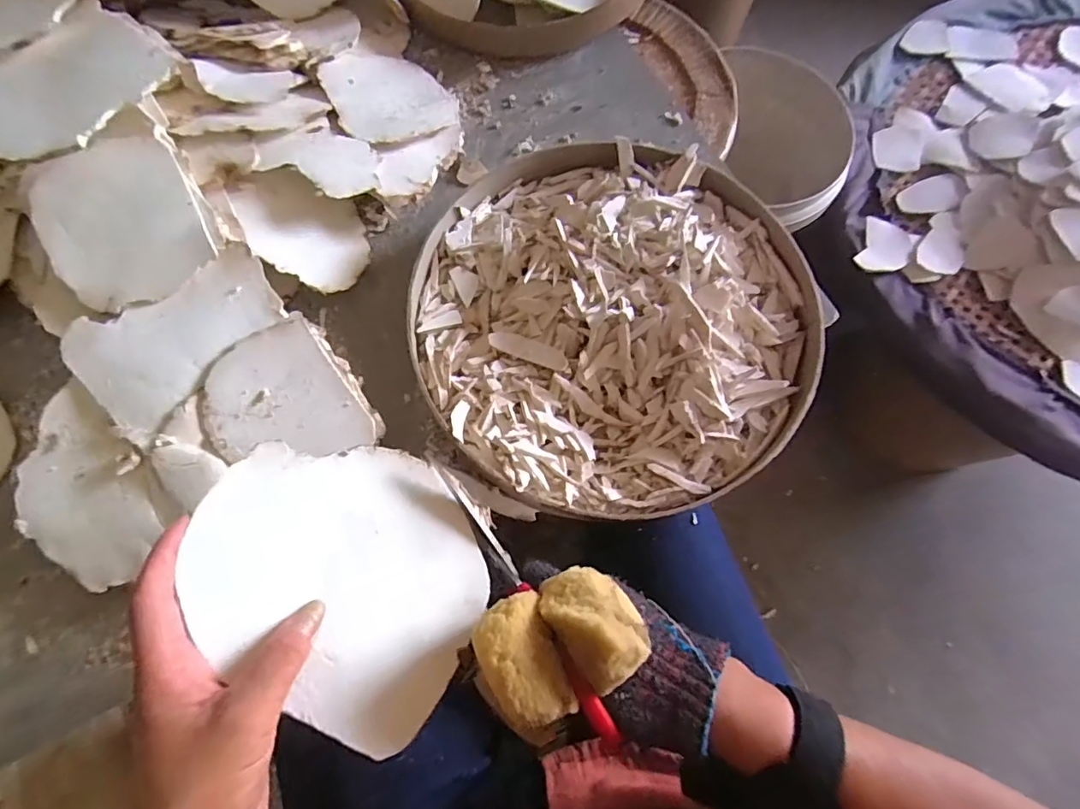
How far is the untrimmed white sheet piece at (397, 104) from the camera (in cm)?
48.1
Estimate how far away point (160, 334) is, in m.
0.36
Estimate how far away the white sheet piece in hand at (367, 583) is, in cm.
29.2
